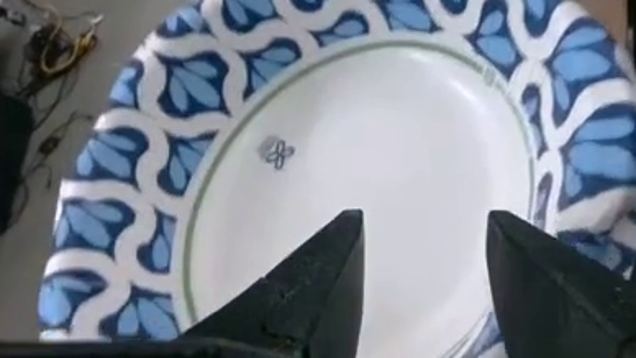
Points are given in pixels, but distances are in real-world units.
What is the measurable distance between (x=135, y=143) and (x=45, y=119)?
2.467 meters

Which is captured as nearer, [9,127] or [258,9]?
[258,9]

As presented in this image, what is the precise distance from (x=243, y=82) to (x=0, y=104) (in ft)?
8.053

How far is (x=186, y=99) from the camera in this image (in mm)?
212

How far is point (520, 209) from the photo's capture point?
163mm

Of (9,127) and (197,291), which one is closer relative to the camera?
(197,291)

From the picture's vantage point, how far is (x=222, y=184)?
0.717 ft

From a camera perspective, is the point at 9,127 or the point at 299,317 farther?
the point at 9,127

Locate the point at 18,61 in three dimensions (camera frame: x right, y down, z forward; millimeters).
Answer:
(-1431, -570, 2685)

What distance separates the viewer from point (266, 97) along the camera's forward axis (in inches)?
8.58

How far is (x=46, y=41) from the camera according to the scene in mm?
2640

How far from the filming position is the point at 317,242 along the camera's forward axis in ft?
0.297

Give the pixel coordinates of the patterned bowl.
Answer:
[358, 151]

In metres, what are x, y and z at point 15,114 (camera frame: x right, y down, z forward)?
(-1.259, -0.277, 2.355)

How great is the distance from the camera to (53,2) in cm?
287.6

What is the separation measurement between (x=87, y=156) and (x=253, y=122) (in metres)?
0.061

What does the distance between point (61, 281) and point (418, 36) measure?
14.1 cm

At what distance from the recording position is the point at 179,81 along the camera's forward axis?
0.210 m
